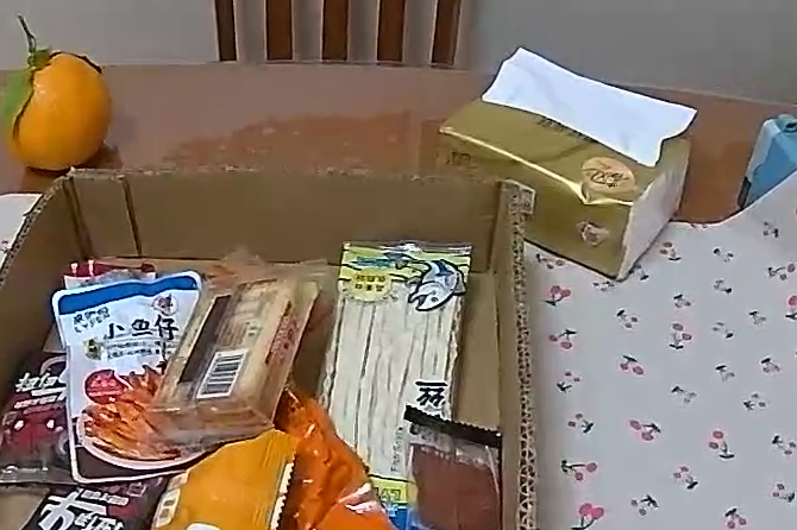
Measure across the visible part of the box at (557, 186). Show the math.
Physical span ≈ 7.5 cm
Endpoints: (547, 250), (567, 128)
Span in the image = √((567 - 547)² + (250 - 128)²) = 124 px
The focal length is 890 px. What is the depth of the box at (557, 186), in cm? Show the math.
Depth = focal length · physical span / span in the image = 890 · 7.5 / 124 = 53.8 cm
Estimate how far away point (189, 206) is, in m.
0.472
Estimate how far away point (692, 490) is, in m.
0.430
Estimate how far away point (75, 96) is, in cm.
53.5
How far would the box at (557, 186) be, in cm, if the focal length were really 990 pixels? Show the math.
Depth = focal length · physical span / span in the image = 990 · 7.5 / 124 = 59.9 cm
